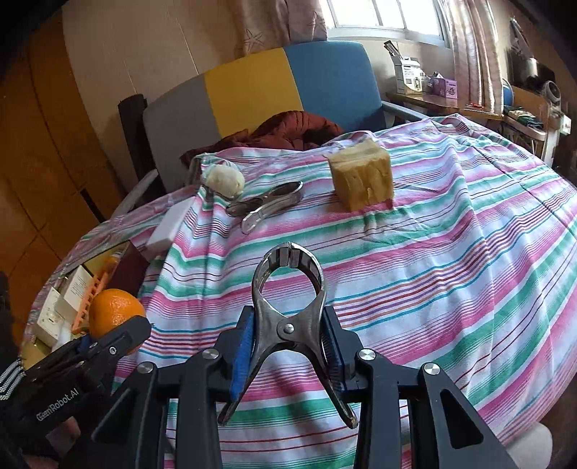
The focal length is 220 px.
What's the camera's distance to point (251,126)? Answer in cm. 83.2 cm
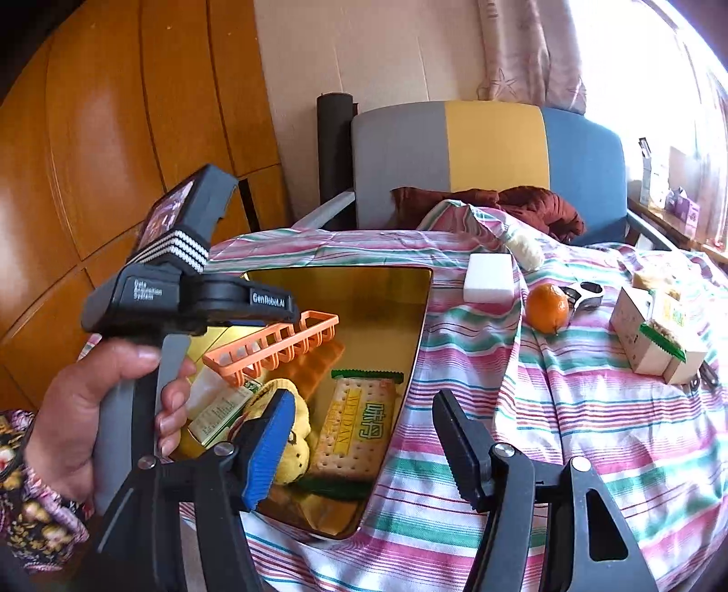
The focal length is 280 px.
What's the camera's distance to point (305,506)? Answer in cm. 16.2 cm
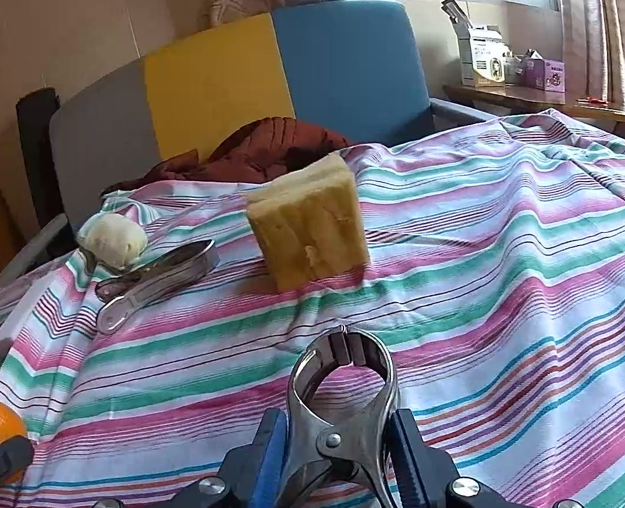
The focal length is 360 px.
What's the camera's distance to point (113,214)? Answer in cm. 35.3 cm
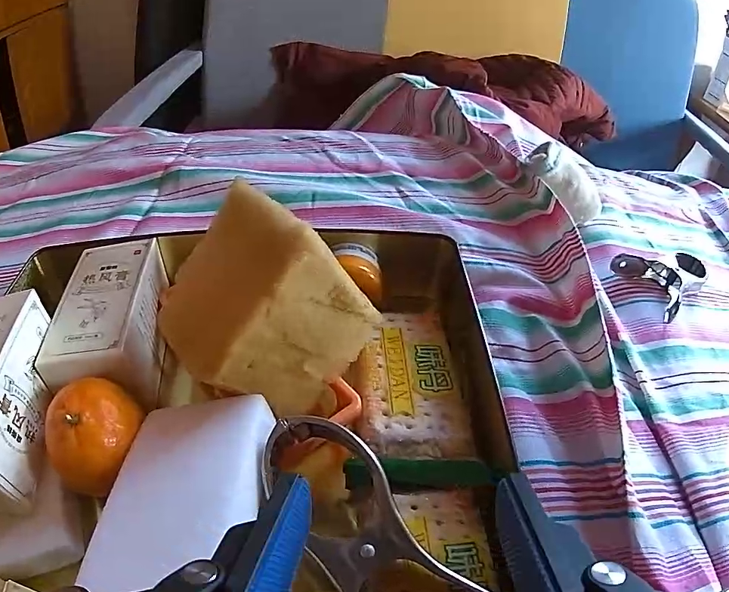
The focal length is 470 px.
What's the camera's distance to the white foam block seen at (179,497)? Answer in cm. 13.7 cm
